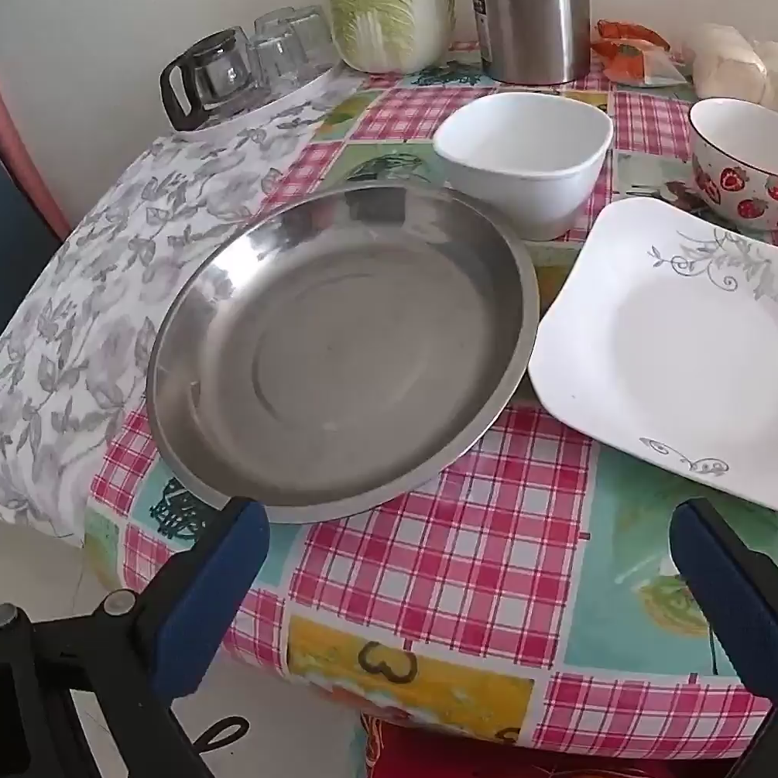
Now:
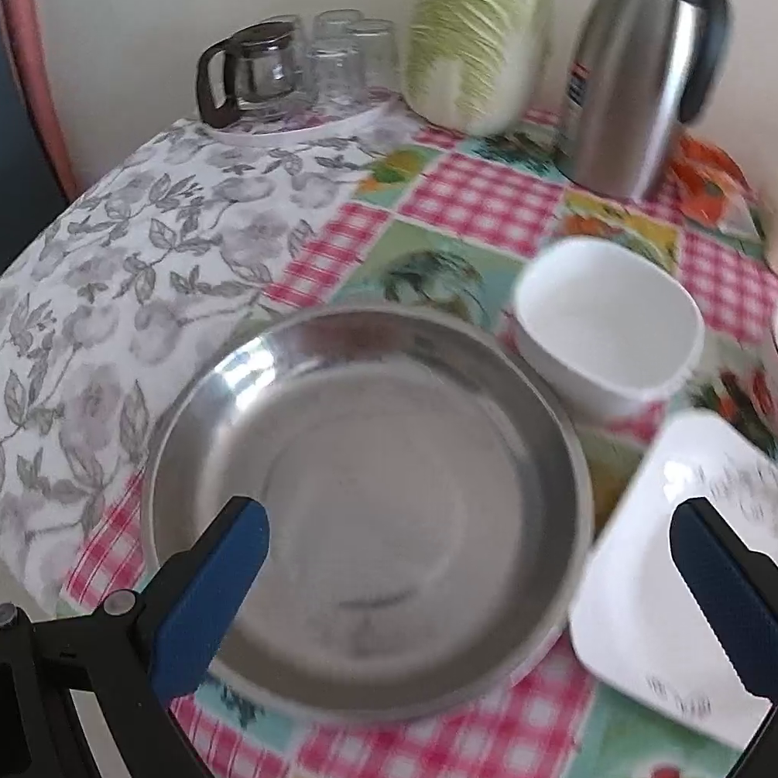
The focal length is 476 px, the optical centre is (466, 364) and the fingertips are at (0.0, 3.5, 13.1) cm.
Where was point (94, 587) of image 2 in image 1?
[115, 483]
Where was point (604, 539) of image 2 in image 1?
[554, 305]
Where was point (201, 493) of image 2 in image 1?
[203, 380]
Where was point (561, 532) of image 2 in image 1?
[513, 311]
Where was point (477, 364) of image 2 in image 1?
[417, 208]
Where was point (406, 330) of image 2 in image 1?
[356, 202]
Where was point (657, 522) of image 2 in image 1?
[615, 293]
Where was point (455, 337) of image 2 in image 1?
[395, 192]
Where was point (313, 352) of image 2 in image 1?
[282, 243]
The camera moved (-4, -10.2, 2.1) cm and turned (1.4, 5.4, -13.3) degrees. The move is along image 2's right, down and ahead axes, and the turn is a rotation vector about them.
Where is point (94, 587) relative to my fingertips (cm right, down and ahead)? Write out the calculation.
Match in image 1: (115, 483)
Lens distortion: too large to triangulate
Estimated depth ≈ 18.5 cm
Right of the camera ≈ -21.1 cm
Down from the camera ≈ 12.6 cm
Offset = (right, down, depth) - fingertips = (-21.1, 12.6, 18.5) - (0.0, 3.5, 13.1) = (-21.1, 9.1, 5.4) cm
If I closed now, would that point be between the fingertips? no
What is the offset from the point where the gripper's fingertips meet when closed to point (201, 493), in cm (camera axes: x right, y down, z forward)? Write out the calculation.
Match in image 1: (203, 380)
Lens distortion: too large to triangulate
Estimated depth ≈ 23.1 cm
Right of the camera ≈ -14.9 cm
Down from the camera ≈ 7.3 cm
Offset = (right, down, depth) - fingertips = (-14.9, 7.3, 23.1) - (0.0, 3.5, 13.1) = (-14.9, 3.8, 10.0) cm
If I closed now, would that point be between the fingertips? no
